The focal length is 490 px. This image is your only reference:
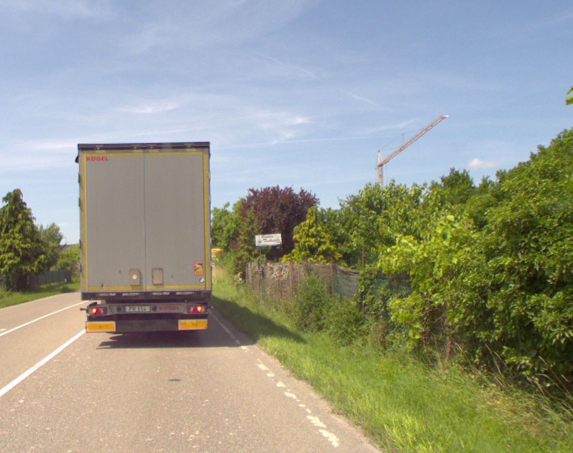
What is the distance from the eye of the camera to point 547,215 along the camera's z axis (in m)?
5.14

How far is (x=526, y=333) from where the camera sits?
18.0ft

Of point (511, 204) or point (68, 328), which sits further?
point (68, 328)

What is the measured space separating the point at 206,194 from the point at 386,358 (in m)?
4.35

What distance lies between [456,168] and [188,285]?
46699mm

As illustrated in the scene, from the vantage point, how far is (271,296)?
16.8 metres

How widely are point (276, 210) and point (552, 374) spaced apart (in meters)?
30.0

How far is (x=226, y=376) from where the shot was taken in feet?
22.4

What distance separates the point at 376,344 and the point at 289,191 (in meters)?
29.1

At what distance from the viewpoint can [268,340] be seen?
9.34m

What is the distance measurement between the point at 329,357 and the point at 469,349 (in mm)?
1985

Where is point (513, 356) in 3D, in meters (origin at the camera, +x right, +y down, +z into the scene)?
(2.12, 1.28, 5.44)

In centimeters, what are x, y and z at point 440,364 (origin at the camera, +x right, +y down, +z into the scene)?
(198, 187, 727)

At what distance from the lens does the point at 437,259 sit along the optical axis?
6.96 metres

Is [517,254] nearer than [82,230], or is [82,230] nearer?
[517,254]

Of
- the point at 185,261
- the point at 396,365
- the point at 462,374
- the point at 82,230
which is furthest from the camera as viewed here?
the point at 185,261

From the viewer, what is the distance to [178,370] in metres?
7.08

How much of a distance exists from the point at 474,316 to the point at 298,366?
227cm

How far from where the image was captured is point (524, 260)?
5055mm

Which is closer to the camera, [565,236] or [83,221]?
[565,236]

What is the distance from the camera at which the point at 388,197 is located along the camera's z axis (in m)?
18.6

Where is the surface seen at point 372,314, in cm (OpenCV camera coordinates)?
(148, 162, 968)

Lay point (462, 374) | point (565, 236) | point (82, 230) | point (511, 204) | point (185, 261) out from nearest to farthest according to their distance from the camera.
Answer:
point (565, 236) → point (511, 204) → point (462, 374) → point (82, 230) → point (185, 261)
